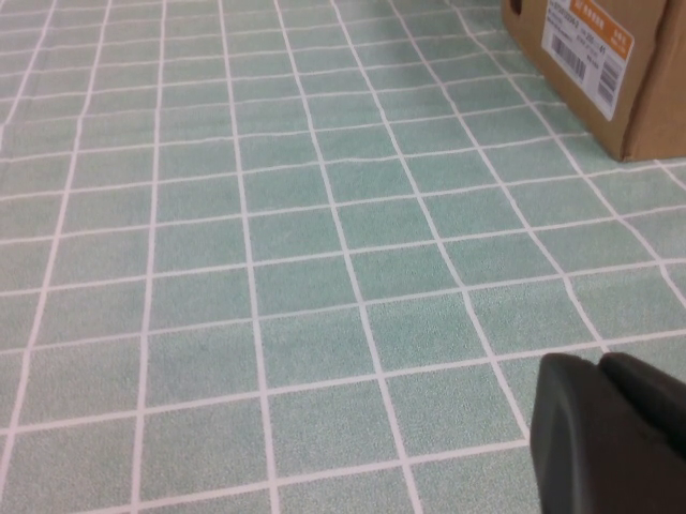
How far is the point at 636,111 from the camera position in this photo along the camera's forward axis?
0.35 metres

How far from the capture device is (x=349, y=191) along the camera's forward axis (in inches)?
13.91

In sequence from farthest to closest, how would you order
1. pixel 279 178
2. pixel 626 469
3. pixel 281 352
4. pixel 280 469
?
pixel 279 178, pixel 281 352, pixel 280 469, pixel 626 469

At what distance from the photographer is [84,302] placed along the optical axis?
11.60 inches

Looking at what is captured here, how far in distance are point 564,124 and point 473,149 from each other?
63 millimetres

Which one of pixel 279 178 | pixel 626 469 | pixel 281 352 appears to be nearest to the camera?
pixel 626 469

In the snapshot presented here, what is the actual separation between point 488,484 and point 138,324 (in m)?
0.16

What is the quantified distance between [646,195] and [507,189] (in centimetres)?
7.1

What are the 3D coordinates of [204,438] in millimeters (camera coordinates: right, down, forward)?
(-50, 64, 241)

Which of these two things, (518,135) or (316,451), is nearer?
(316,451)

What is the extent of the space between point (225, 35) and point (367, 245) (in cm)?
27.1

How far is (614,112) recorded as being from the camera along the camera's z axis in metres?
0.36

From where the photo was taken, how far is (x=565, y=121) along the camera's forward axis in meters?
0.40

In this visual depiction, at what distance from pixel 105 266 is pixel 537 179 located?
23.0 cm

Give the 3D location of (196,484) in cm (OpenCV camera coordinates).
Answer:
(-5.0, 7.7, 22.8)

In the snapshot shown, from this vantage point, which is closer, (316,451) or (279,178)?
(316,451)

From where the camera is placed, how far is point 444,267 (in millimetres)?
307

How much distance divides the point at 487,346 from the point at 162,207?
0.608 ft

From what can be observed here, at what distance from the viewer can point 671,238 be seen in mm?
318

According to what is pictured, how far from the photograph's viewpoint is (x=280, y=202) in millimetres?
347

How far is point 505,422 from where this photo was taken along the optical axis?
24.3 cm

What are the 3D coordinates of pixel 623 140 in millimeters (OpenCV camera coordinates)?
(156, -69, 359)

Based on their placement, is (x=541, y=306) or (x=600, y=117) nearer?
(x=541, y=306)
